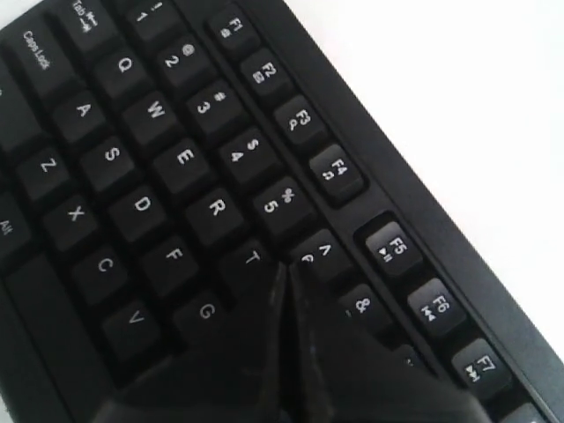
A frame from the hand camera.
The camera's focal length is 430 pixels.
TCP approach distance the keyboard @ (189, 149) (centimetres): 3.1
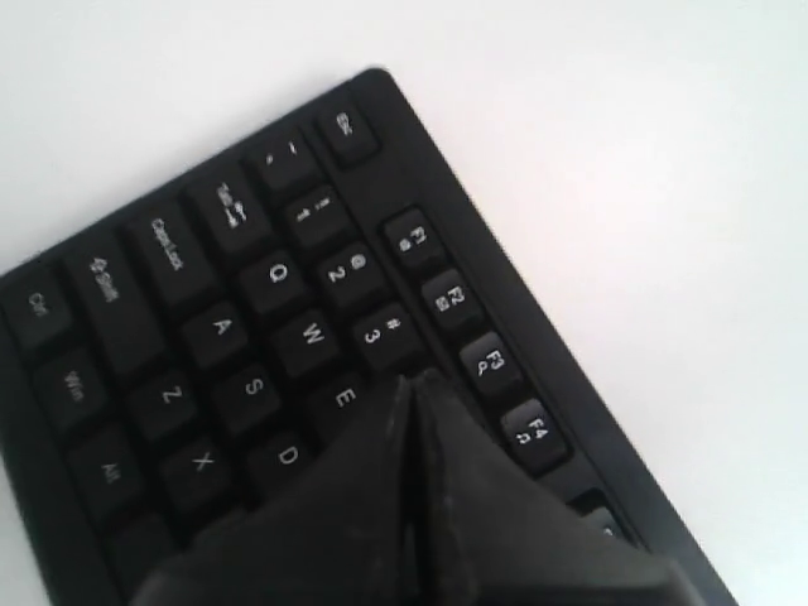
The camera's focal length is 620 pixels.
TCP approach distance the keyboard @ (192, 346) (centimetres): 4.4
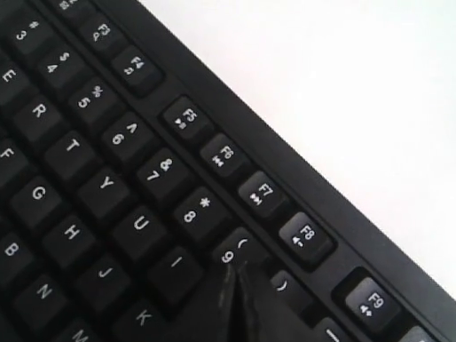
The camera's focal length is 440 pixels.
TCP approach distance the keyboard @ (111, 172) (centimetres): 4.3
